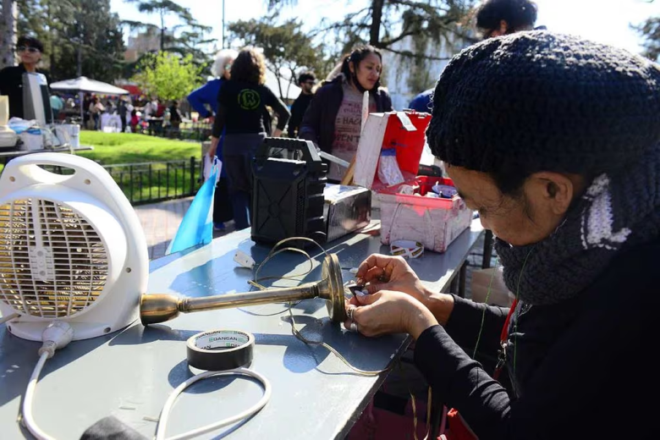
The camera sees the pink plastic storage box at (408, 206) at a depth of 2.13 metres.
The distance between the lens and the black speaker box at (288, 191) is 2.01 metres.
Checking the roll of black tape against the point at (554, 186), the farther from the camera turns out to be the roll of black tape.
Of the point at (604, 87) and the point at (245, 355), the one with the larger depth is the point at (245, 355).
